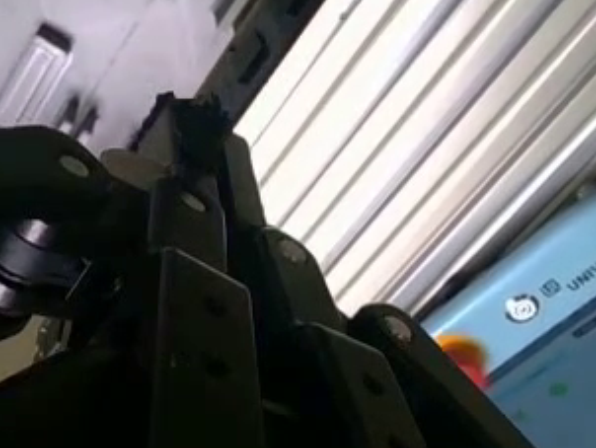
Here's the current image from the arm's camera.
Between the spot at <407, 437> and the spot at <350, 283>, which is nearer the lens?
the spot at <407, 437>

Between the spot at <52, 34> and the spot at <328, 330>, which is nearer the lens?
the spot at <328, 330>

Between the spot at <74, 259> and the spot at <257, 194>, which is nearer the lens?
the spot at <74, 259>

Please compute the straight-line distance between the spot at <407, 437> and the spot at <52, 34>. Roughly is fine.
around 31 cm

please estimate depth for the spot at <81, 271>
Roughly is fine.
around 11 cm

